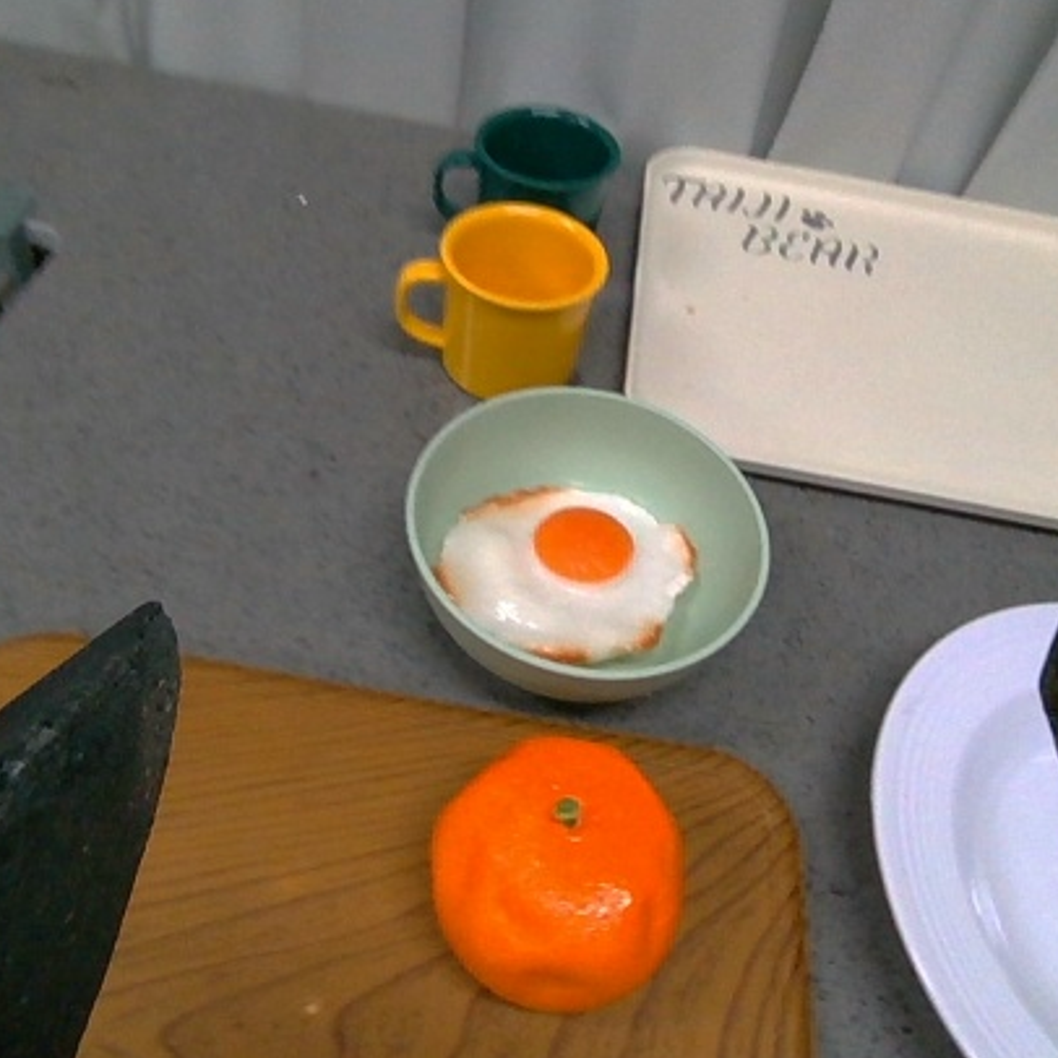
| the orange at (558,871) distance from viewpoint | 279 millimetres. |
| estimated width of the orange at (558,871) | 71 millimetres. |
